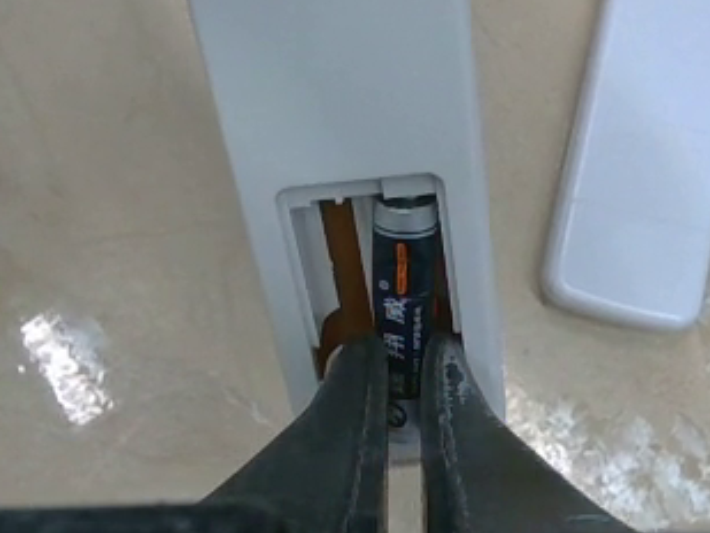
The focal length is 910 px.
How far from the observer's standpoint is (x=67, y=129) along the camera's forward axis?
32.0 centimetres

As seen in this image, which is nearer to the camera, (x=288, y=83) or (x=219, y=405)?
(x=288, y=83)

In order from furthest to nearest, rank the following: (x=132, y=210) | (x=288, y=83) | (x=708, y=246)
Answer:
(x=132, y=210)
(x=708, y=246)
(x=288, y=83)

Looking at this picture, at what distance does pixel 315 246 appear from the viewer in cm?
13.6

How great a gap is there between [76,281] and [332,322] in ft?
0.627

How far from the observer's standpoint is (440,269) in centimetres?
13.5

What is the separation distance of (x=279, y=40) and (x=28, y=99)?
234 millimetres

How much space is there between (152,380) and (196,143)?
8.2 centimetres

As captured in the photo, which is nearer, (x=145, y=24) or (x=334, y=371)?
(x=334, y=371)

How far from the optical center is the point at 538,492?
8.3cm

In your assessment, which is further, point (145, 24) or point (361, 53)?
point (145, 24)

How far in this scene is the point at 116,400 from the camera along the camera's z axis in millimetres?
304

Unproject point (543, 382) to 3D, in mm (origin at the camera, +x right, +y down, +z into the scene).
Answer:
(64, 39, 304)

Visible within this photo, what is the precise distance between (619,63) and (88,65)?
186mm

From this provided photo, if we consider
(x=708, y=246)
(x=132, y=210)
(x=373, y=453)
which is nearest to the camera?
(x=373, y=453)

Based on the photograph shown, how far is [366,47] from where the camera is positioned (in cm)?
11.4

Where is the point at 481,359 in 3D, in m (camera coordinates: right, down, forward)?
(0.020, 0.014, 0.141)

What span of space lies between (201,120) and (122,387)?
0.311 ft

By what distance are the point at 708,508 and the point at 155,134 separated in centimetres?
22.8

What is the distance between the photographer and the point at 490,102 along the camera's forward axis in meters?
0.321

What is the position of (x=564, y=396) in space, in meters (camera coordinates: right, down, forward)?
(0.071, 0.044, 0.303)

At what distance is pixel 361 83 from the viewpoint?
117 mm

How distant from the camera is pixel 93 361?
0.306 meters
